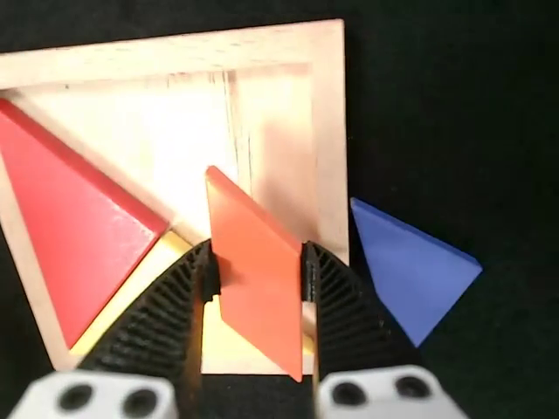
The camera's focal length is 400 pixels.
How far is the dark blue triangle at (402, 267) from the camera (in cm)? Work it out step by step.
Actual size: about 4.3 cm
Opposite edges: (353, 226), (452, 308)
Size in pixels = sqrt((452 - 353)^2 + (308 - 226)^2) = 129 px
Distance = focal length * actual size / size in pixels = 400 * 4.3 / 129 = 13.3 cm
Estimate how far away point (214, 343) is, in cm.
15.7
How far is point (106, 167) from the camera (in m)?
0.14
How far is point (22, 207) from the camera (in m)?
0.14
